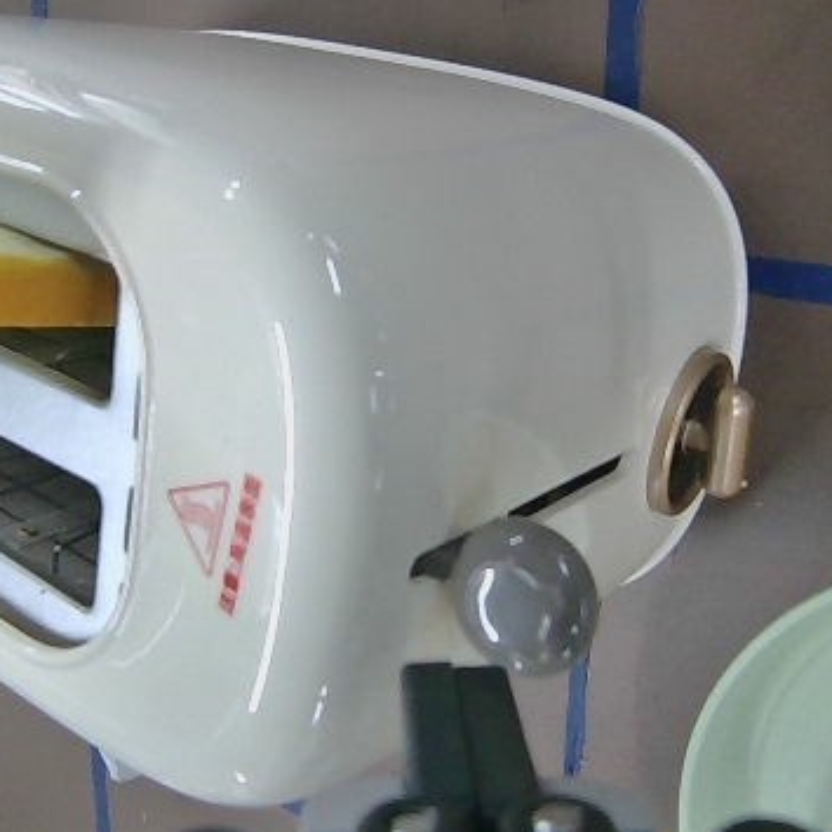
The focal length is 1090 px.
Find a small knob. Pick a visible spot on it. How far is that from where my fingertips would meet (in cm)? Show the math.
Where the fingertips would meet: pixel (453, 732), depth ≈ 16.0 cm
Small knob: pixel (522, 586), depth ≈ 16.1 cm
Ahead = object depth - fingertip depth = 16.1 - 16.0 = 0.1 cm
Right of the fingertips ≈ 1.0 cm
Down from the fingertips ≈ -2.1 cm
Distance = √(ahead² + right² + down²) = √(0.1² + 1.0² + (-2.1)²) = 2.3 cm
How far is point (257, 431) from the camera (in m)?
0.17
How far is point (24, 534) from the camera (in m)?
0.23
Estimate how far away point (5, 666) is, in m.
0.22
